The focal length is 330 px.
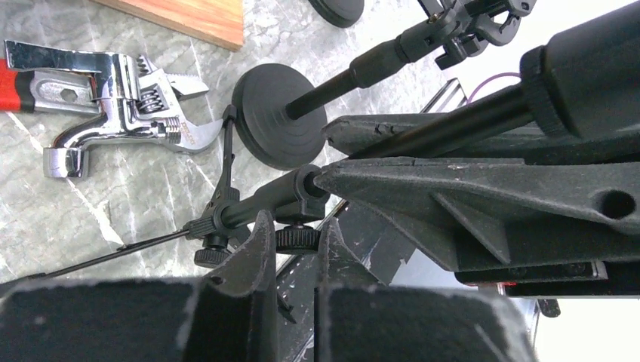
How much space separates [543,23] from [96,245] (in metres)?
0.68

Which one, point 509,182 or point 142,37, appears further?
point 142,37

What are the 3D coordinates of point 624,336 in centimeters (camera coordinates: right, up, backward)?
(68.9, -34.7, -73.0)

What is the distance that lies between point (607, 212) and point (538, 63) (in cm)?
5.1

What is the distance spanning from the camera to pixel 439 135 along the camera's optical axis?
9.3cm

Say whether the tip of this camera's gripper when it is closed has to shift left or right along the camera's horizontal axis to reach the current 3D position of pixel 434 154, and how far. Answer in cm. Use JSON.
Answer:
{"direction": "right", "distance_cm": 4.1}

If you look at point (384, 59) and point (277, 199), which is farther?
point (384, 59)

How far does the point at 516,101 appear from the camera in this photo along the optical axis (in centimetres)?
7.8

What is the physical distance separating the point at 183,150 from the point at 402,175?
208 millimetres

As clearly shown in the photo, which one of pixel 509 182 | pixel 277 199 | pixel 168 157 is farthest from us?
pixel 168 157

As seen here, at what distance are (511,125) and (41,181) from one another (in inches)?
9.95

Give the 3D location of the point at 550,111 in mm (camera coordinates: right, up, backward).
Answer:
(49, 15, -69)

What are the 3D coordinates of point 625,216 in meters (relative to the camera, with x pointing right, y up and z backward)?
(0.082, -0.009, -0.086)

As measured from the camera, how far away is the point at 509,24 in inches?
8.94

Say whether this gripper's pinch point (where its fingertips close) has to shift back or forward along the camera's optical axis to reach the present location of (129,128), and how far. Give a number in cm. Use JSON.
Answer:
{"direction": "forward", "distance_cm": 6.5}

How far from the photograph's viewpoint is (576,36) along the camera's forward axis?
6.3 centimetres

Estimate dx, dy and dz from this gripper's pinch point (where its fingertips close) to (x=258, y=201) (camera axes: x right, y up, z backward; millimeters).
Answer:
(-23, 9, -6)

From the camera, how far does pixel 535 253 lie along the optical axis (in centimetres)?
11.3

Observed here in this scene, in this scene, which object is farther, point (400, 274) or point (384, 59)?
point (400, 274)

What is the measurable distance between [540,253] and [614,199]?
0.03 metres

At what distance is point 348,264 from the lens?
0.292 feet

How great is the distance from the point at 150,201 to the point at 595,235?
0.835ft

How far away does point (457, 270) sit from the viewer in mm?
134

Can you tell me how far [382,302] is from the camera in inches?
1.30

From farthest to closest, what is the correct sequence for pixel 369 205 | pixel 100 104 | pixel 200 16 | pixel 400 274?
1. pixel 400 274
2. pixel 200 16
3. pixel 100 104
4. pixel 369 205

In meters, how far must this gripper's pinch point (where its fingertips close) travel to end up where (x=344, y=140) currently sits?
0.05

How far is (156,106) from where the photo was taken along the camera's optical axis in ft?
0.79
